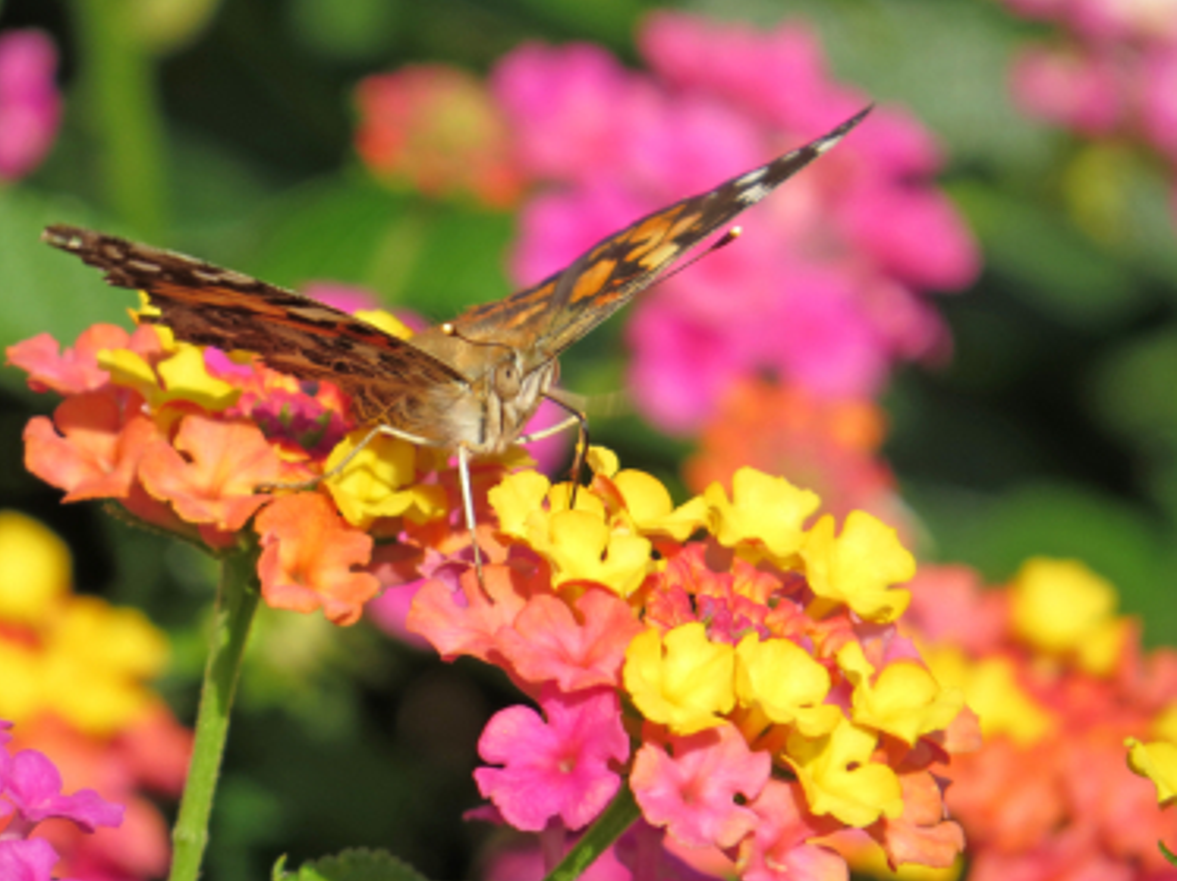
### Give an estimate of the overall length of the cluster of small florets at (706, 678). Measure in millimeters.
Approx. 31 mm.

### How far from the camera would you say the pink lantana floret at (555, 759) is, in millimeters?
Approx. 131 mm.

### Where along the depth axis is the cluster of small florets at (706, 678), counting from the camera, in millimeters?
Approx. 128 mm.

